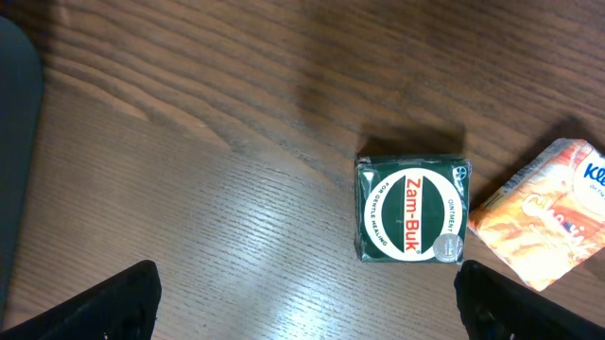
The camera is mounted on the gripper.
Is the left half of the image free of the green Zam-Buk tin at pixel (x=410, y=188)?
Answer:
Yes
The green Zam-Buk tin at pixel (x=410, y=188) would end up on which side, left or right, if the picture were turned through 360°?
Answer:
Right
